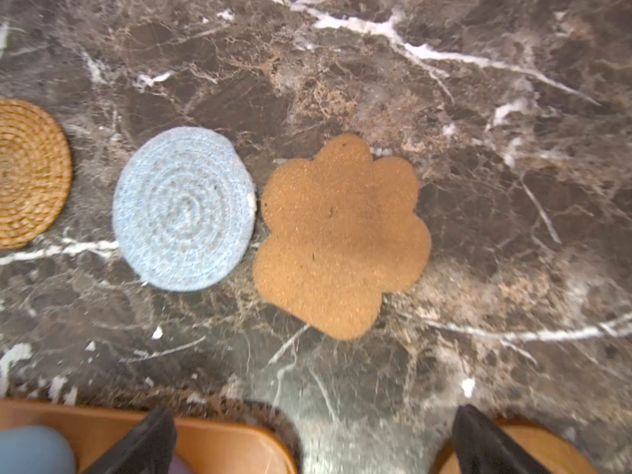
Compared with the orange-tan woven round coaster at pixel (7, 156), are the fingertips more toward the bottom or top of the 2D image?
bottom
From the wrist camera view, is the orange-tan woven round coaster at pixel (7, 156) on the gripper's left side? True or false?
true
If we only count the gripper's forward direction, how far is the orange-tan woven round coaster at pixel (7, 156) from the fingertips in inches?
about 6.6 inches
